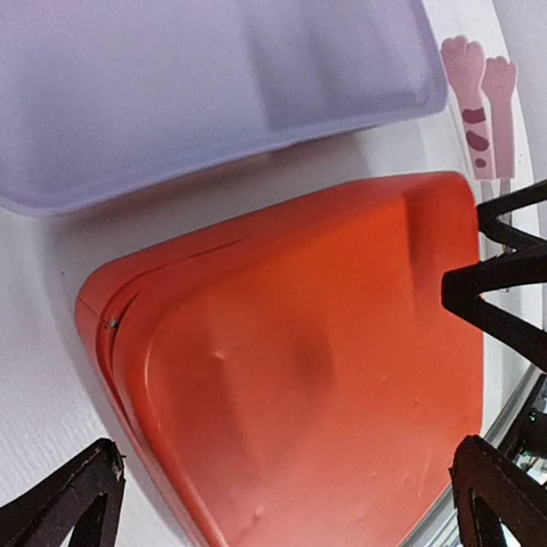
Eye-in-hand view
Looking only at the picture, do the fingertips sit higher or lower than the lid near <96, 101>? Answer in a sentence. The fingertips are lower in the picture.
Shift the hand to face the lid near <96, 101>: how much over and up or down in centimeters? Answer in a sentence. Move the gripper 7.5 cm left and 9.0 cm up.
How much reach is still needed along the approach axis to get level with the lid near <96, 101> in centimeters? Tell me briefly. 8.2 cm or so.
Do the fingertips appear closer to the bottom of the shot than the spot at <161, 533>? No.
